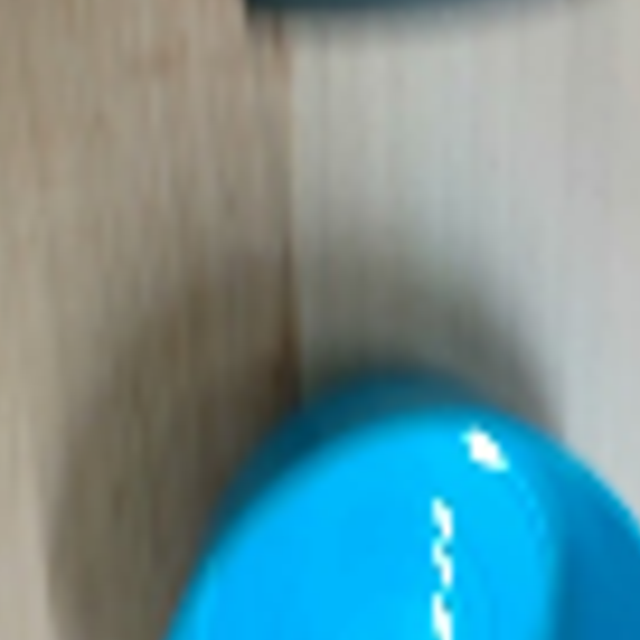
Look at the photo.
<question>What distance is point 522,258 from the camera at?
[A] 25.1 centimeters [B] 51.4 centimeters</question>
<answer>A</answer>
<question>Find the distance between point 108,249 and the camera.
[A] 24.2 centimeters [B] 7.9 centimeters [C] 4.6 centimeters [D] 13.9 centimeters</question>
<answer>A</answer>
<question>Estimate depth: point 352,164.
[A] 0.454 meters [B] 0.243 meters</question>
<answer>B</answer>
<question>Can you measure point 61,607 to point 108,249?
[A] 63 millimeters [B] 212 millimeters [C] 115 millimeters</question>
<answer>A</answer>
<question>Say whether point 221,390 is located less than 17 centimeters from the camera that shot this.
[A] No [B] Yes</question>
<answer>A</answer>
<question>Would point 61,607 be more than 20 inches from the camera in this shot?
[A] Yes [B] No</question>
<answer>B</answer>
